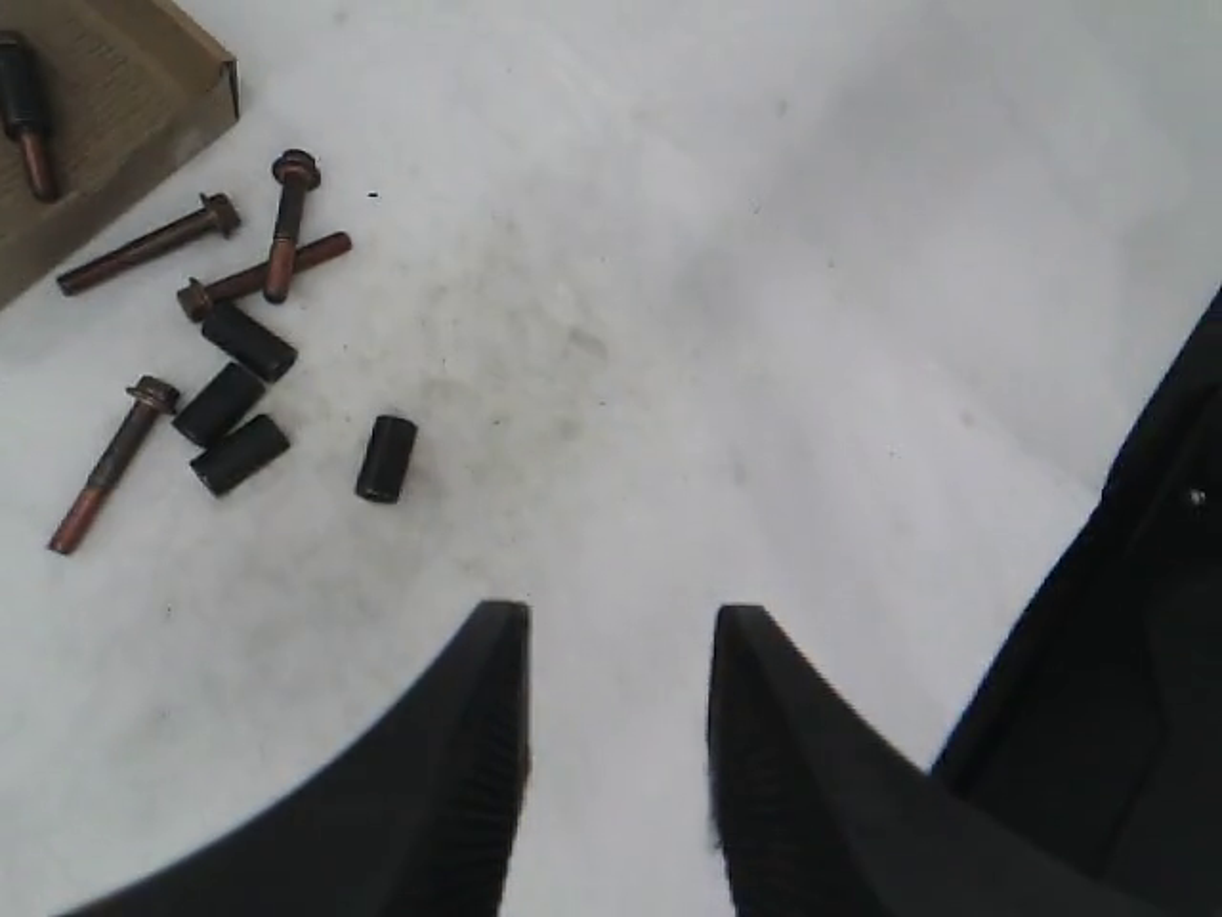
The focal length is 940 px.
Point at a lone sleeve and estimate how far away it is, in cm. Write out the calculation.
Pixel: (384, 461)
Opposite edges: (374, 500), (398, 418)
Apparent size = √((398 - 374)² + (500 - 418)²) = 85 px
Physical size ≈ 3.5 cm
Distance from the camera = focal length × physical size / apparent size = 940 × 3.5 / 85 = 38.7 cm
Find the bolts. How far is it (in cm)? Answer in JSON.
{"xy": [151, 247], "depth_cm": 38.6}
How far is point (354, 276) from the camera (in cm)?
41.4
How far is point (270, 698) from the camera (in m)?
0.358
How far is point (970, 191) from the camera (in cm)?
51.7
